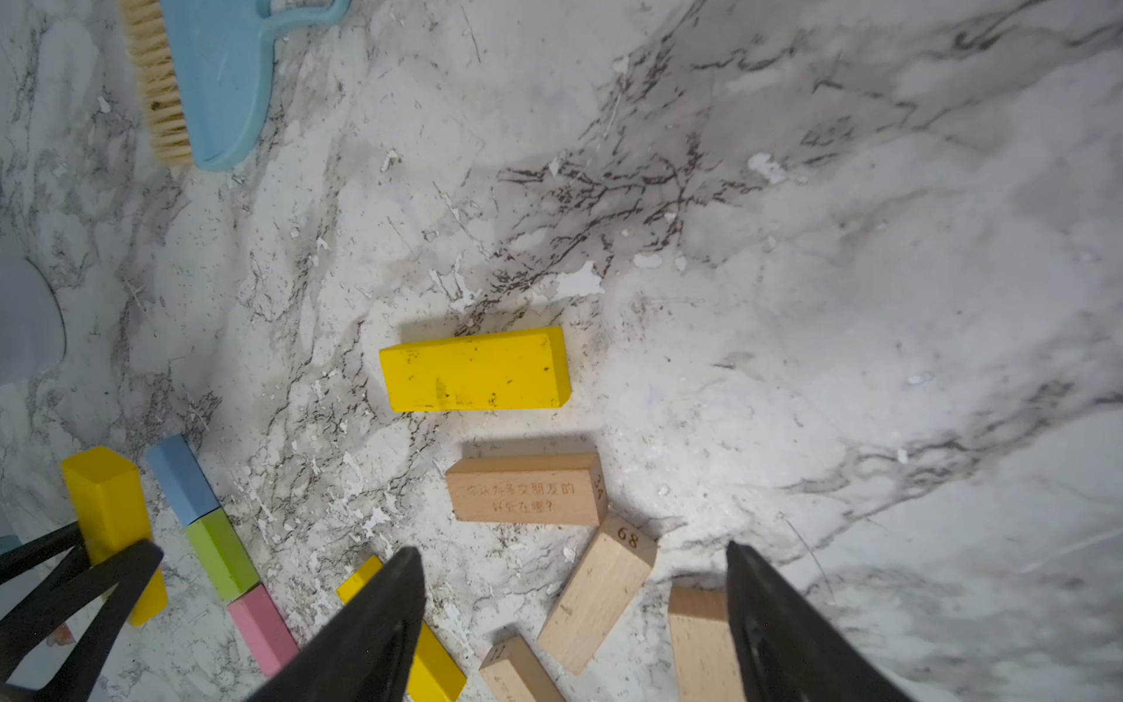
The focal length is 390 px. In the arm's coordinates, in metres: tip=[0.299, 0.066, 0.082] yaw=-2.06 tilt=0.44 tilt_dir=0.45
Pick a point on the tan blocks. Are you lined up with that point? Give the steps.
Tan blocks: at (525, 489)
Spot straight below the gripper: (633, 439)
Error right in the picture ~ -0.045 m
Error up in the picture ~ -0.024 m
Picture right, in the arm's axes = (cos(yaw), sin(yaw)) = (cos(-2.06), sin(-2.06)) = (-0.470, -0.883)
Picture up, in the arm's axes = (-sin(yaw), cos(yaw)) = (0.883, -0.470)
Move = error right * picture right + error up * picture up = -0.045 * (-0.470, -0.883) + (-0.024) * (0.883, -0.470) = (0.000, 0.051) m
Goal = tip + move = (0.299, 0.066) + (0.000, 0.051) = (0.299, 0.117) m
Length of the move = sqrt(0.000**2 + 0.051**2) = 0.051 m
Lined up (within 0.02 m)? 0.051 >= 0.02, so no
